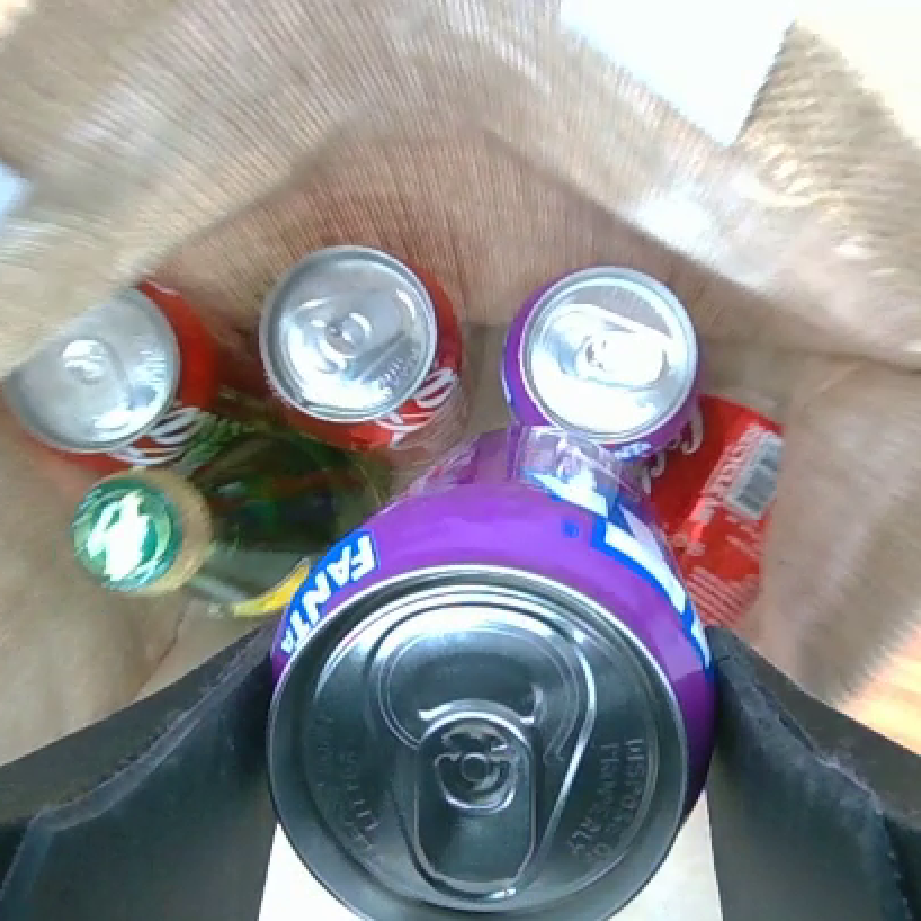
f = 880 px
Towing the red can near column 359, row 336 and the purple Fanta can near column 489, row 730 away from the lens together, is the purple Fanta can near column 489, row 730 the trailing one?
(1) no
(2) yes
2
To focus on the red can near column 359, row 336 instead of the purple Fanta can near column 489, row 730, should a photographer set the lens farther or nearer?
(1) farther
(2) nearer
1
